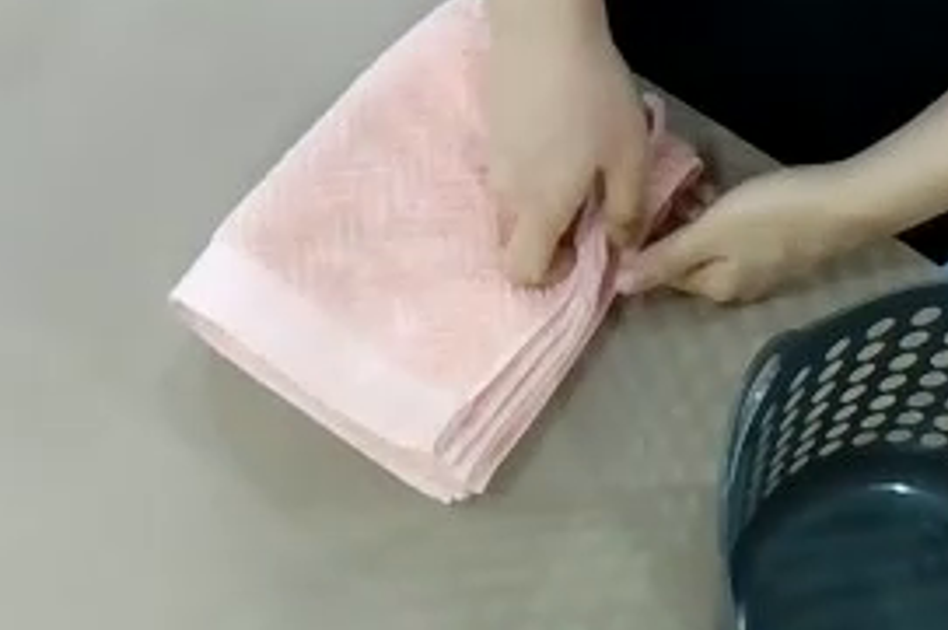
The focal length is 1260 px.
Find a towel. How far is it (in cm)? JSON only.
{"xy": [418, 281], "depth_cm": 65.6}
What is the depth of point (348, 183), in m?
0.664
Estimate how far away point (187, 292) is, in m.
0.641
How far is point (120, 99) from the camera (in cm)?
73.6
